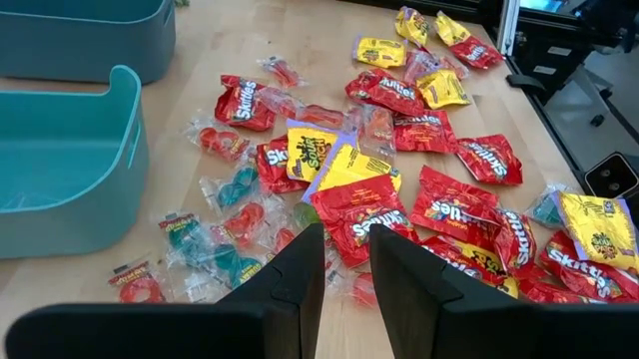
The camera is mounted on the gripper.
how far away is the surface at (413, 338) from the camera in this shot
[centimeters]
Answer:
About 7.2 centimeters from the camera.
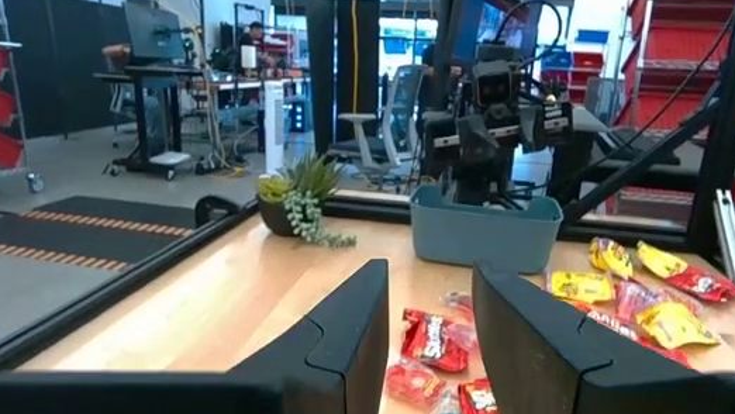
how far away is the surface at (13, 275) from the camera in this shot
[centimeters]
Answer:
About 242.3 centimeters from the camera.
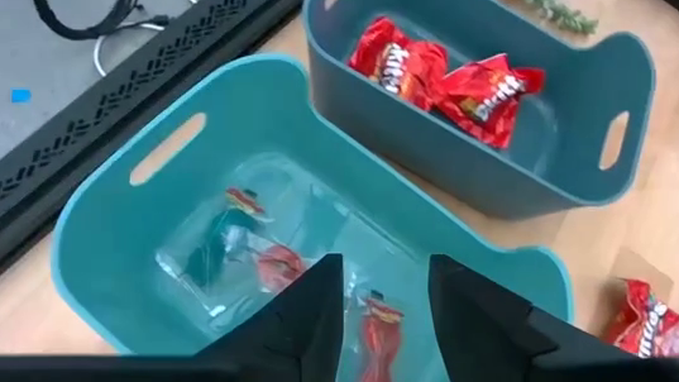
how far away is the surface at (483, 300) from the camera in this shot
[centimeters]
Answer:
About 7.5 centimeters from the camera.
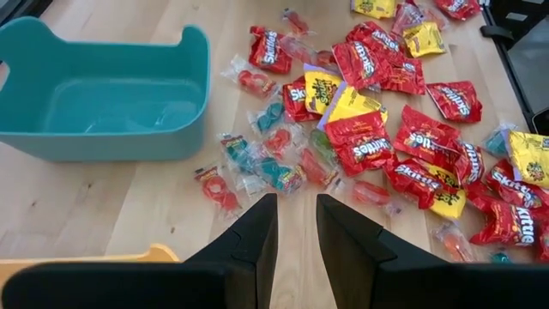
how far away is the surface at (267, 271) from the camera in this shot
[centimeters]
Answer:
About 7.5 centimeters from the camera.
